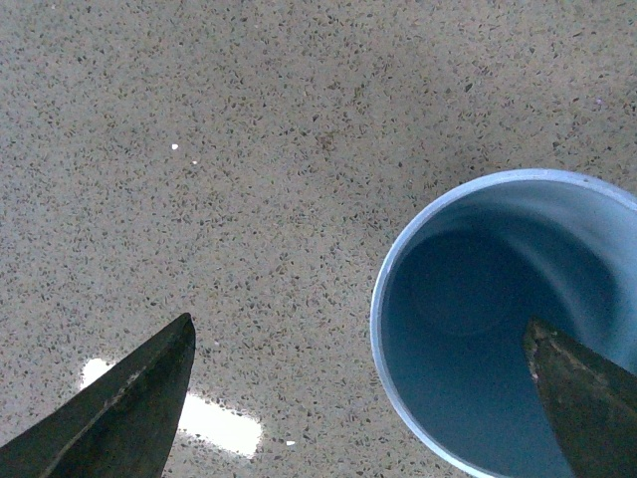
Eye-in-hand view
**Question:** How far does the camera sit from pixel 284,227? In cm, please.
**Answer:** 21.2 centimeters.

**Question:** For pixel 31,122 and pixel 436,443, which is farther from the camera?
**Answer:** Pixel 31,122.

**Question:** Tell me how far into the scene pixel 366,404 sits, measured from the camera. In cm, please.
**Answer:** 20.0 centimeters.

